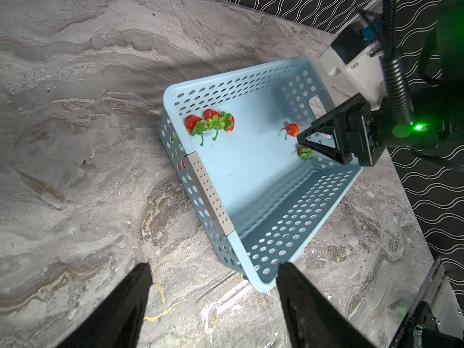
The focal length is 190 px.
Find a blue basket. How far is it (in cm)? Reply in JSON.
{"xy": [279, 195], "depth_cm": 34.0}
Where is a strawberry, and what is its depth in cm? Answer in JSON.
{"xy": [196, 125], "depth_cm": 26.8}
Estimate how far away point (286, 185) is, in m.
0.355
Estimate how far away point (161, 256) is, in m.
0.227
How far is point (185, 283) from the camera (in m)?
0.231
